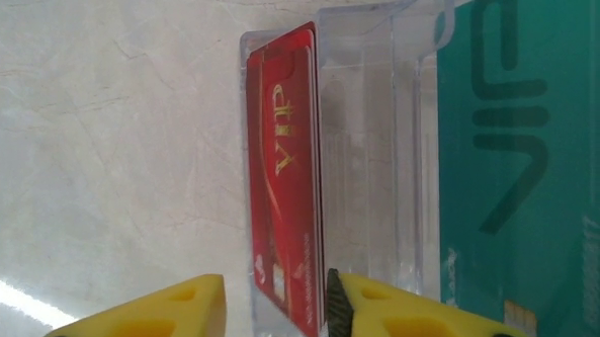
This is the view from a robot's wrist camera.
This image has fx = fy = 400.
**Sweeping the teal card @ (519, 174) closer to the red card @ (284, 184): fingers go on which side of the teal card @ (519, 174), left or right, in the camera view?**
right

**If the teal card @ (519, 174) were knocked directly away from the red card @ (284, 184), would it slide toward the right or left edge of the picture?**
right

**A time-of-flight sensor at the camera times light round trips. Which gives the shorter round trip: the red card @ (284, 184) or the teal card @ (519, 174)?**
the teal card

